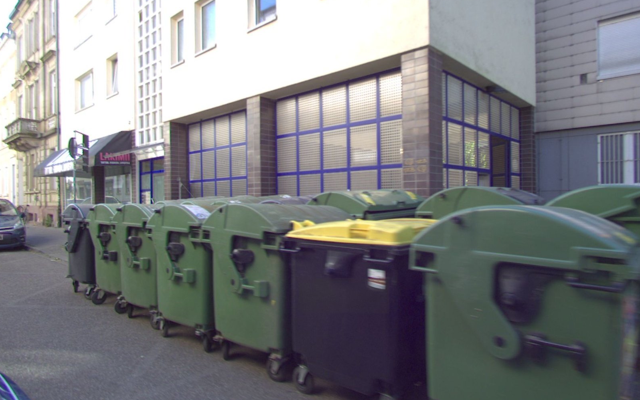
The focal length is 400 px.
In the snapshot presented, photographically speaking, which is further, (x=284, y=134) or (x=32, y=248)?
(x=32, y=248)

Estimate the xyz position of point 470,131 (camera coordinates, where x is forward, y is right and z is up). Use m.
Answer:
(8.18, 3.11, 1.38)

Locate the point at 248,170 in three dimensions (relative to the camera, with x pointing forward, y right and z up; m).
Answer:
(10.49, -1.88, 0.76)

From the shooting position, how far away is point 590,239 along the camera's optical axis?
1703mm

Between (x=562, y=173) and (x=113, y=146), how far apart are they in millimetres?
13816

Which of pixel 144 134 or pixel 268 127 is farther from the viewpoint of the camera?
pixel 144 134

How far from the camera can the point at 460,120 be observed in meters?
7.71

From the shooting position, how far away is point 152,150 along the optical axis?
518 inches

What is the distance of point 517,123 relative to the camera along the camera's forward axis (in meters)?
10.5

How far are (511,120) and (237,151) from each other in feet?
23.6

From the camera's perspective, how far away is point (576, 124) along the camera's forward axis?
998 centimetres

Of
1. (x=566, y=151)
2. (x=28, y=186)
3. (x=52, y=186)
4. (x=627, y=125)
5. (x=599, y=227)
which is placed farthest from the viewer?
(x=28, y=186)

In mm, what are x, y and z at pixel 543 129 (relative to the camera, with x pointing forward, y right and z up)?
(10531, 5967, 1827)

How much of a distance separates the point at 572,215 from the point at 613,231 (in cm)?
16

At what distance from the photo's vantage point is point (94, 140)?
1610 centimetres

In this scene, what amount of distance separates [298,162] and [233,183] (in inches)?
105

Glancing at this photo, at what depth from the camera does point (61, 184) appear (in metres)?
19.8

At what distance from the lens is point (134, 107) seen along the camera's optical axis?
13872 mm

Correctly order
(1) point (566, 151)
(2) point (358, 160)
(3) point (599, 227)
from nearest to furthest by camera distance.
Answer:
(3) point (599, 227)
(2) point (358, 160)
(1) point (566, 151)

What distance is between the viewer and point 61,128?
63.8ft

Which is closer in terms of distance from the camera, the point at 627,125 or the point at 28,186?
the point at 627,125

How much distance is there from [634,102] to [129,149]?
584 inches

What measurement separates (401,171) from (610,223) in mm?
5563
